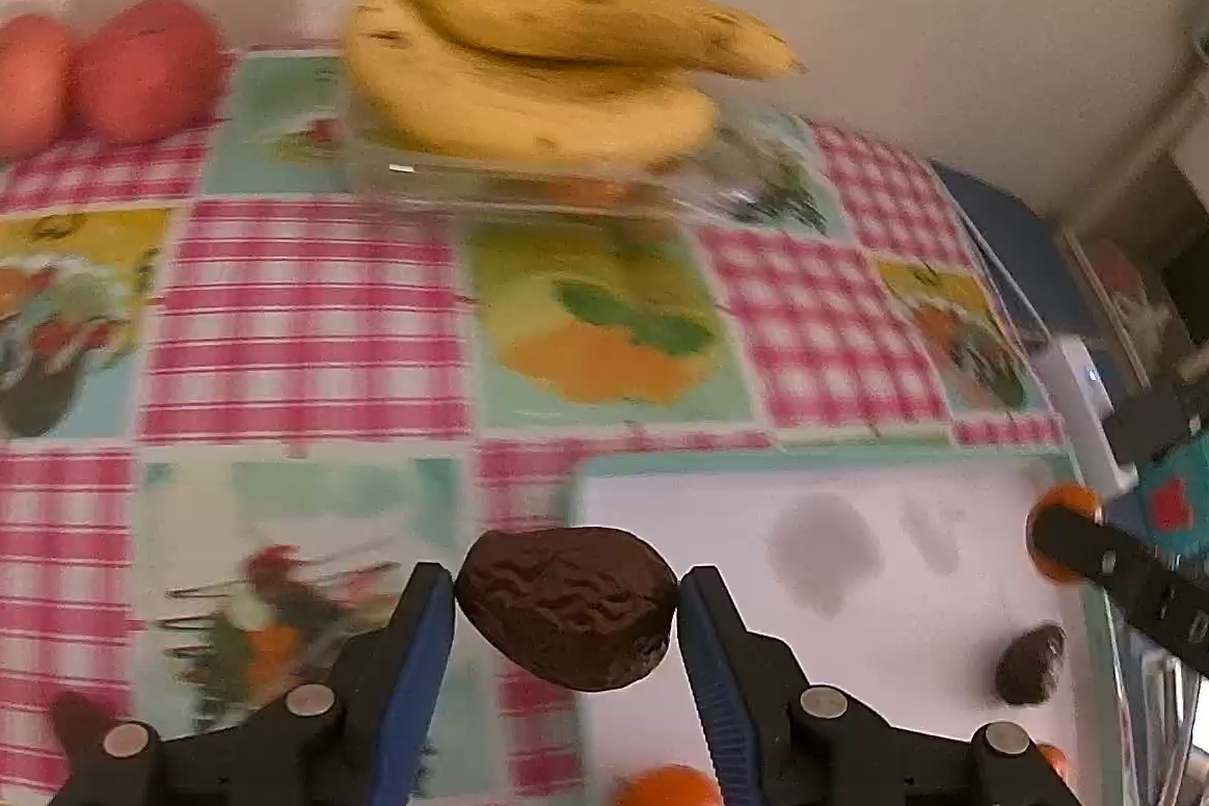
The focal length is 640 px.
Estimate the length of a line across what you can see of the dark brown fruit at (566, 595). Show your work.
Real span ~ 3.1 cm
Edge pixels: (566, 529), (566, 687)
Apparent span = 687 - 529 = 158 px
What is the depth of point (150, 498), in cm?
18.5
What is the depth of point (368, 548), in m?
0.200
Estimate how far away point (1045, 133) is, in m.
0.418
